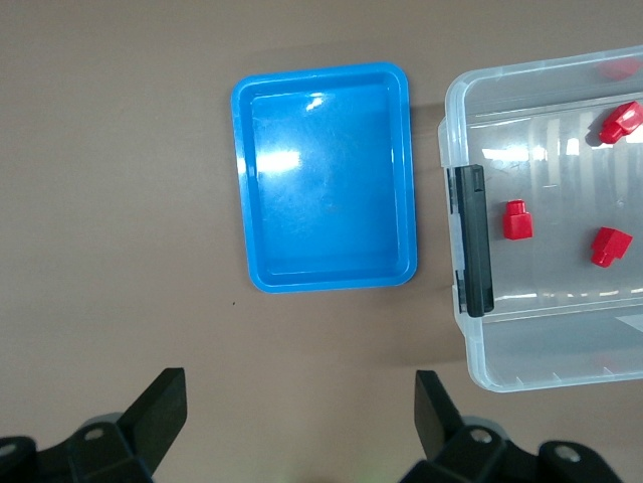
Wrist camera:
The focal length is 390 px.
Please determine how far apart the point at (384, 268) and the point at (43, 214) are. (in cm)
57.2

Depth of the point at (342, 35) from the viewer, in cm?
58.2

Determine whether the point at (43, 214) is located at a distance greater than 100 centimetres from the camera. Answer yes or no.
No

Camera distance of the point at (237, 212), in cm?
62.9

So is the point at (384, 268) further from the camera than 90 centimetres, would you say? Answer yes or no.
No

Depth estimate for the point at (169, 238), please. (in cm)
64.1

